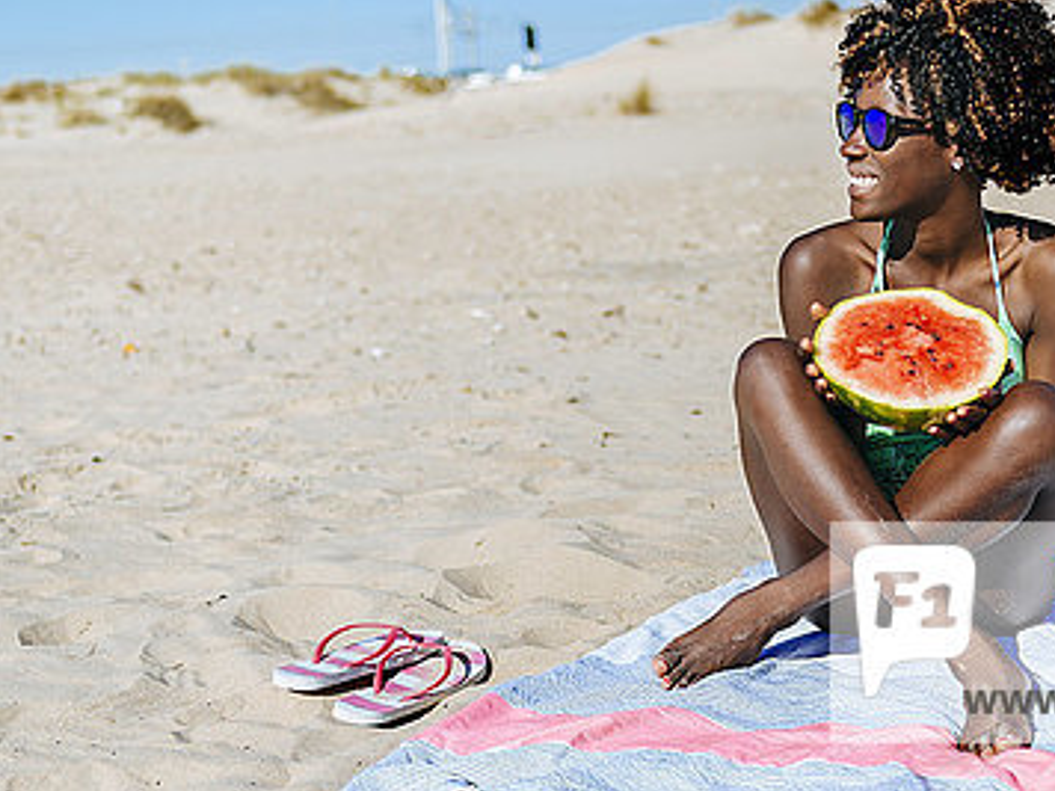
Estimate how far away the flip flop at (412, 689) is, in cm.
354.7
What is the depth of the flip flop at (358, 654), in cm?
360.7
